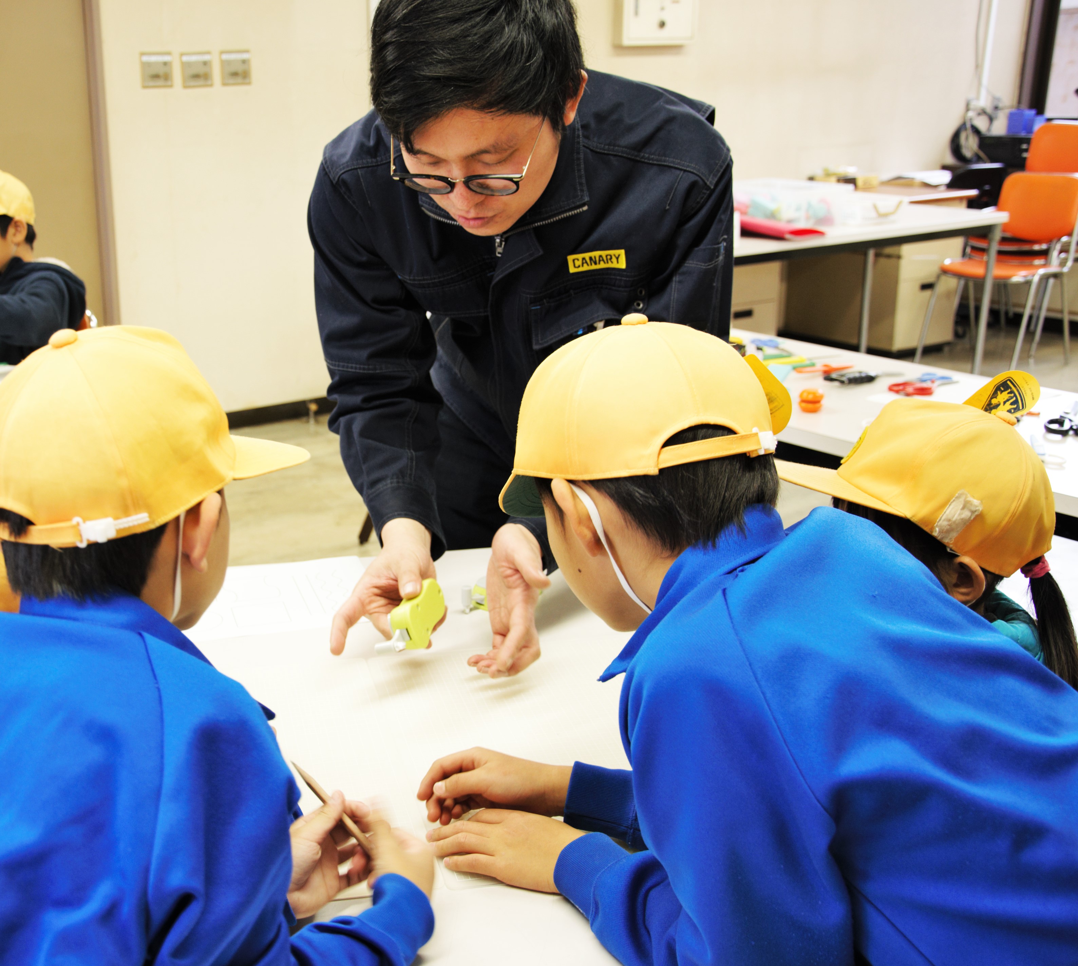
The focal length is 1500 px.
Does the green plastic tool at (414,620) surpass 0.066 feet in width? yes
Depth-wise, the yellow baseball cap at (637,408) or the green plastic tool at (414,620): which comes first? yellow baseball cap
